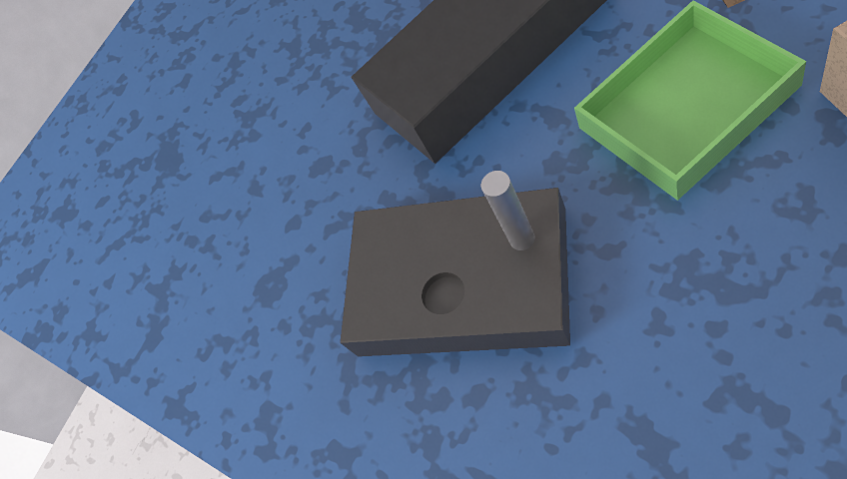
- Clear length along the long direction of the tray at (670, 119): 6.9 centimetres
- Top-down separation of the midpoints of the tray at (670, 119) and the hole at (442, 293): 13.5 centimetres
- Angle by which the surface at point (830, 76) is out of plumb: 0°
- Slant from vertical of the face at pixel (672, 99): 90°
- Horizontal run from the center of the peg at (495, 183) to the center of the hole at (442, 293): 3.9 centimetres
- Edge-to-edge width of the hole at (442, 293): 1.9 centimetres
